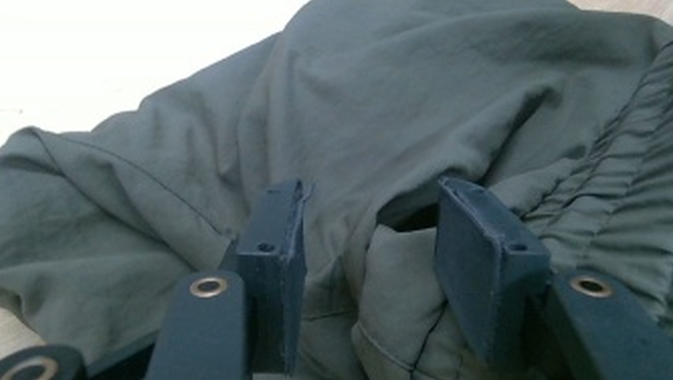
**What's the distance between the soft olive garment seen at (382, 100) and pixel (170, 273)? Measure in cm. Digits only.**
10.2

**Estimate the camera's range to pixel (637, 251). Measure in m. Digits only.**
0.087

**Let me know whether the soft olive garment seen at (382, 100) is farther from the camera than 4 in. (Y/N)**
Y

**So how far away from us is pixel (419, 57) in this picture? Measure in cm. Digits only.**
18.7

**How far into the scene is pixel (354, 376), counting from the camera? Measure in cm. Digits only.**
11.4

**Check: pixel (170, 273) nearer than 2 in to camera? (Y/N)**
N

